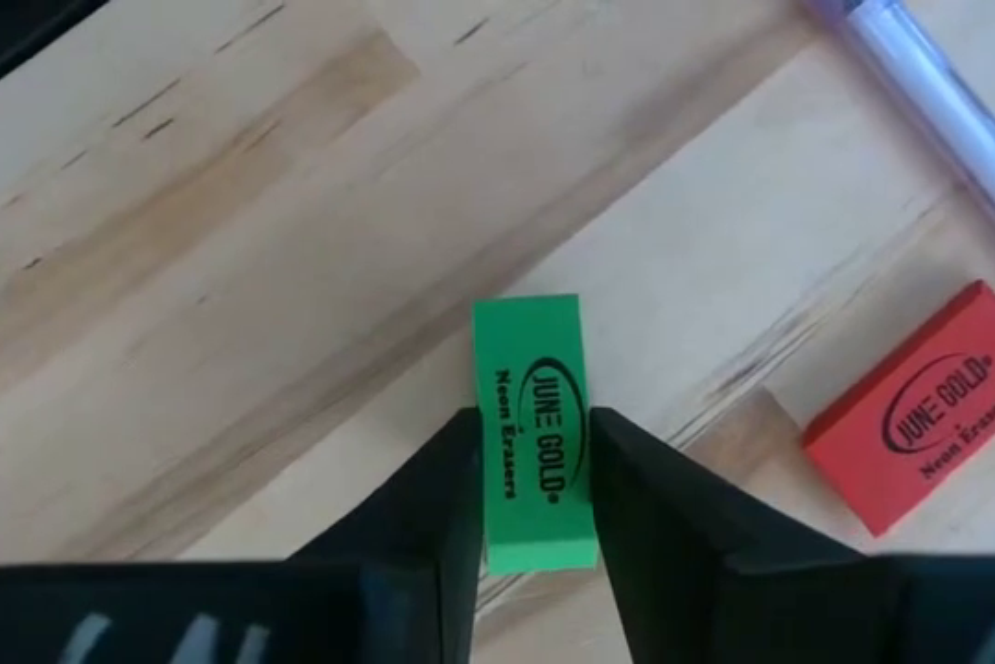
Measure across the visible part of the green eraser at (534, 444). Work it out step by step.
True size ≈ 4.4 cm
Opposite edges: (525, 298), (542, 570)
Apparent size = sqrt((542 - 525)^2 + (570 - 298)^2) = 273 px
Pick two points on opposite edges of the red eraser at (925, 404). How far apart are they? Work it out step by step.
True size ≈ 2.1 cm
Opposite edges: (885, 358), (972, 456)
Apparent size = sqrt((972 - 885)^2 + (456 - 358)^2) = 131 px
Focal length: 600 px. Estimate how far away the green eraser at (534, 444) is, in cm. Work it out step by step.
Distance = focal length * true size / apparent size = 600 * 4.4 / 273 = 9.7 cm
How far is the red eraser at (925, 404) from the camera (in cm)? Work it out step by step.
Distance = focal length * true size / apparent size = 600 * 2.1 / 131 = 9.6 cm
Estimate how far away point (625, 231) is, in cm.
10.3
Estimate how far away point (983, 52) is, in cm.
10.5
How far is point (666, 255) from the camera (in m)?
0.103
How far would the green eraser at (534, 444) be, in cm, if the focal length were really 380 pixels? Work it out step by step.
Distance = focal length * true size / apparent size = 380 * 4.4 / 273 = 6.1 cm
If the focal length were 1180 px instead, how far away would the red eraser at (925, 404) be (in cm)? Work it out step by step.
Distance = focal length * true size / apparent size = 1180 * 2.1 / 131 = 18.9 cm
